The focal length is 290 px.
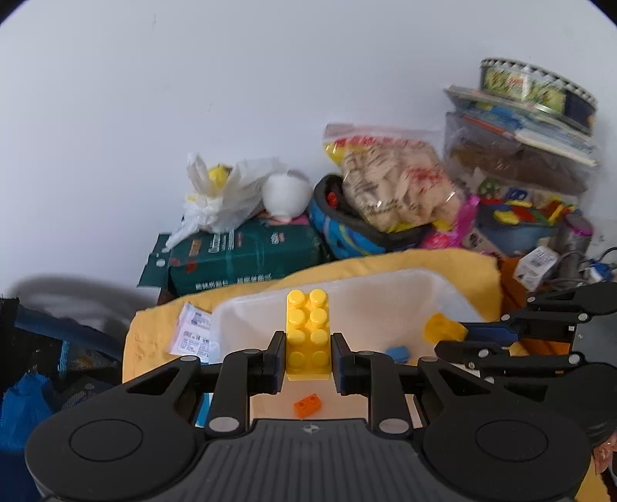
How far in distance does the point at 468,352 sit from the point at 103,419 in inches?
7.36

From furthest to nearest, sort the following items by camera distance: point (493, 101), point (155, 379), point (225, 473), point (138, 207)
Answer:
point (138, 207) > point (493, 101) > point (155, 379) > point (225, 473)

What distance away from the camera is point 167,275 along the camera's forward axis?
46.0 cm

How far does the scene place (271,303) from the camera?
31.1cm

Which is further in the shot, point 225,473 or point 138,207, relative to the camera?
point 138,207

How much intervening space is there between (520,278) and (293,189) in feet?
1.375

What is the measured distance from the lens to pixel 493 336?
0.172 m

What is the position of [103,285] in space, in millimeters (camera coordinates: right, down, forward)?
(-571, 33, 658)

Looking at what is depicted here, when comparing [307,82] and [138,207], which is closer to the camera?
[307,82]

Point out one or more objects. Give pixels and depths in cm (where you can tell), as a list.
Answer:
- large yellow brick [307, 332]: 15.0 cm
- yellow cloth [444, 263]: 41.8 cm
- blue brick [397, 353]
- small orange brick [307, 404]: 33.8 cm
- clear plastic bin [386, 286]

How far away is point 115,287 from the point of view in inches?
26.40

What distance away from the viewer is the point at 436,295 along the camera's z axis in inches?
12.87

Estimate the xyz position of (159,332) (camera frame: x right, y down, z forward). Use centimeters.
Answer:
(-22.2, 8.7, 38.6)

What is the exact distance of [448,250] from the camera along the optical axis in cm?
42.9

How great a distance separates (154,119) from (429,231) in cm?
58.6

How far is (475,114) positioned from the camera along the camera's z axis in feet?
1.437

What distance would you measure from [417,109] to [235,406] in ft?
2.198

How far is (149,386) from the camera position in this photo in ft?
0.245
